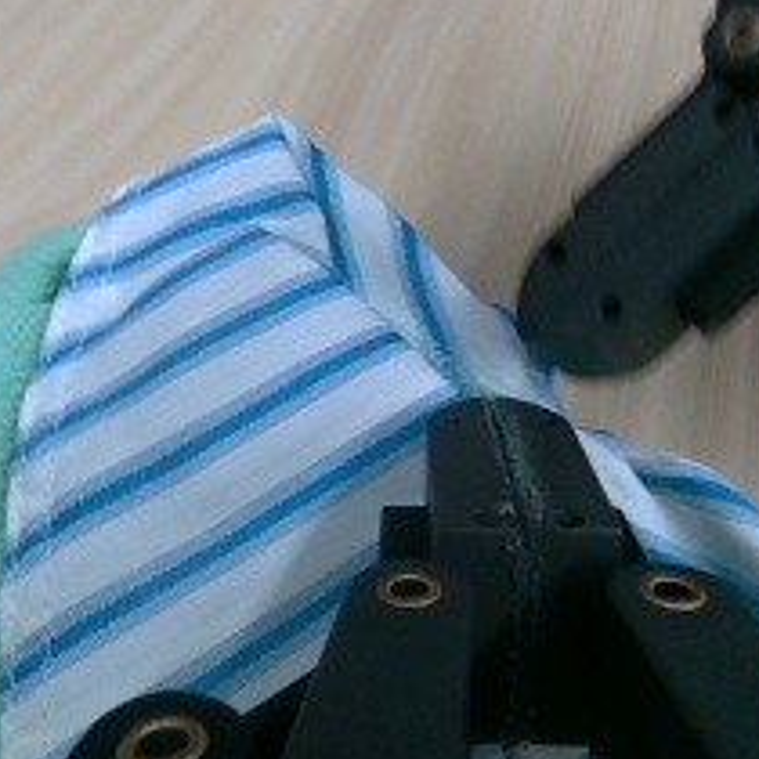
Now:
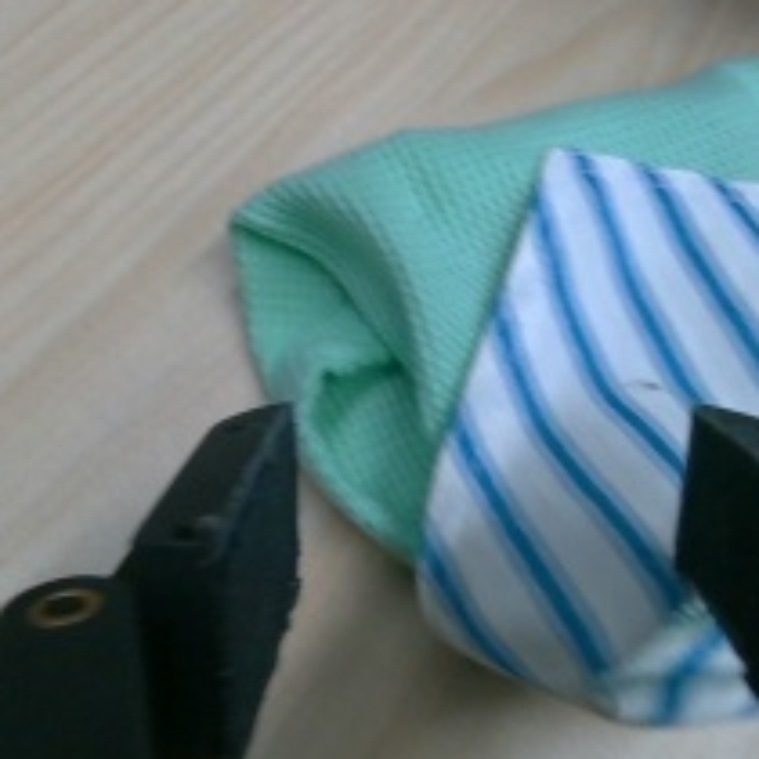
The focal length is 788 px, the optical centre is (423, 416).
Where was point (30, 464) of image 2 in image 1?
out of view
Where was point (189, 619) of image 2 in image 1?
on the gripper
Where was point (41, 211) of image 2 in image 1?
out of view
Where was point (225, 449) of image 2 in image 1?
on the gripper
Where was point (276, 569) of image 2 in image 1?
on the gripper
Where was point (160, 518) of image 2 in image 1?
on the gripper
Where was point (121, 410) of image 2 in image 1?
out of view
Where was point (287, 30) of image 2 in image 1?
out of view
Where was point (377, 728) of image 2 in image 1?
out of view
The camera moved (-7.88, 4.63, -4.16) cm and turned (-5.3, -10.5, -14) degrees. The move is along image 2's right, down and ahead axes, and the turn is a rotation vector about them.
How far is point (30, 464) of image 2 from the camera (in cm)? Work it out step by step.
Same point in image 1: out of view, so can't triangulate
Depth by eye: about 14.6 cm
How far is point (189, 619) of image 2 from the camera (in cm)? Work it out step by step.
Same point in image 1: it moves with the camera, so can't triangulate
Depth by eye: about 7.0 cm
